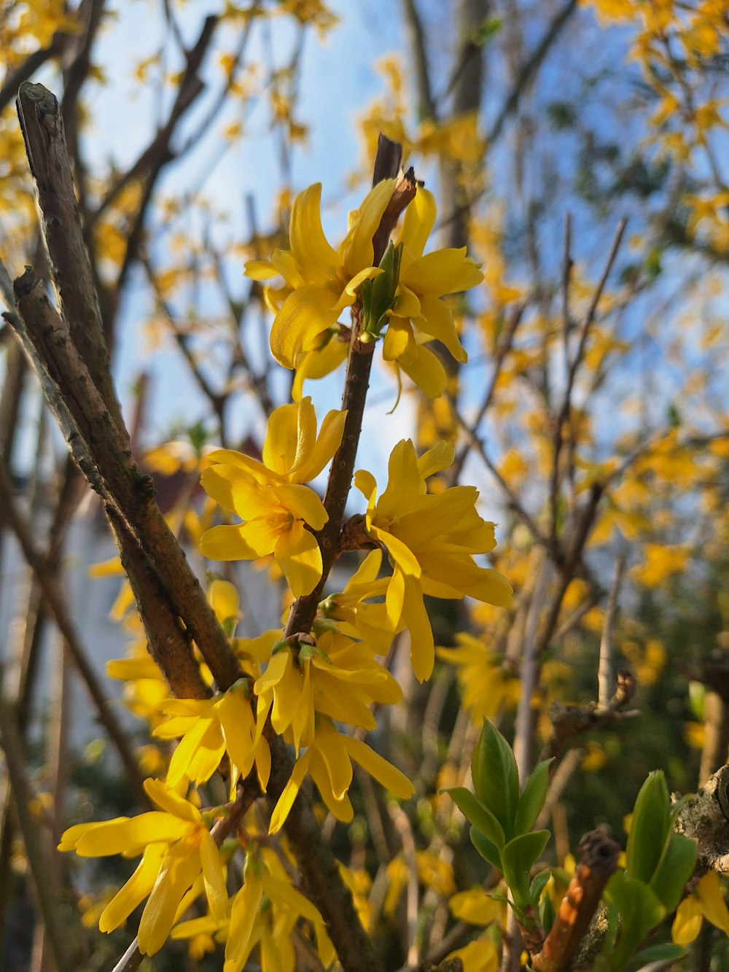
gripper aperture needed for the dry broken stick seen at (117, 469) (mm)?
About 8 millimeters across.

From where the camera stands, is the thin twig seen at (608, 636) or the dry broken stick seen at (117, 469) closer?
The dry broken stick is in front.

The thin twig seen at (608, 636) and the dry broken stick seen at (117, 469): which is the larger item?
I think the dry broken stick.

